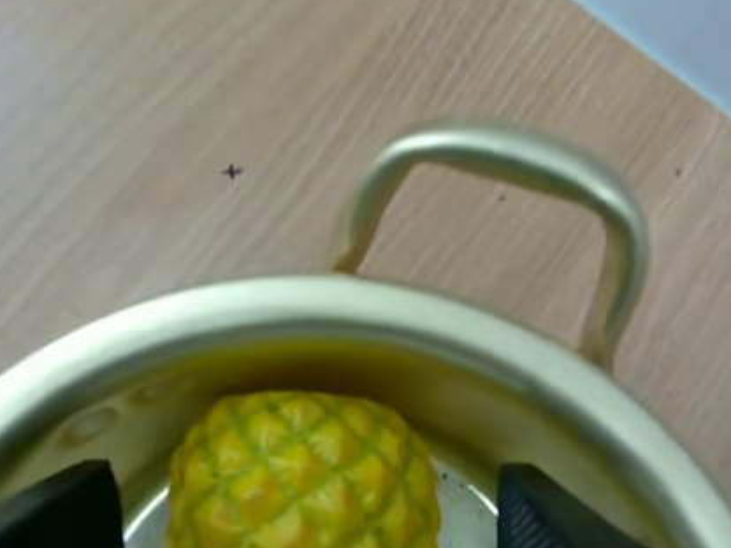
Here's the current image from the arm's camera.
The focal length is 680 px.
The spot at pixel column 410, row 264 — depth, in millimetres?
197 millimetres
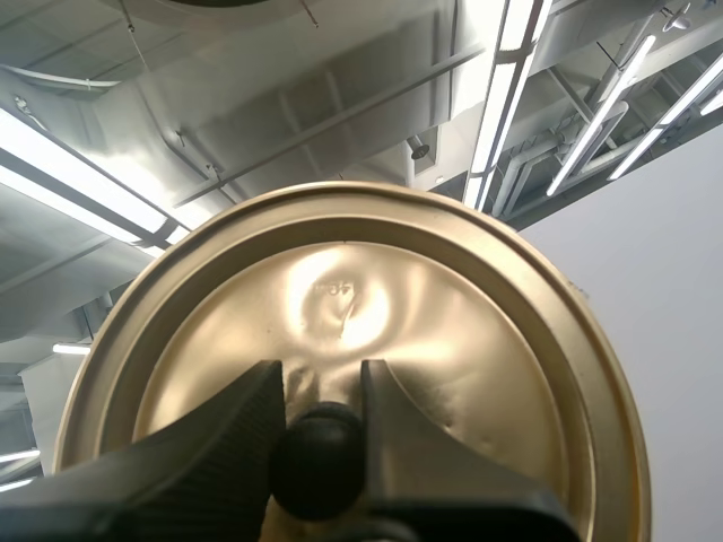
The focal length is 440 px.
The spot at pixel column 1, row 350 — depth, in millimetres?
2819 millimetres
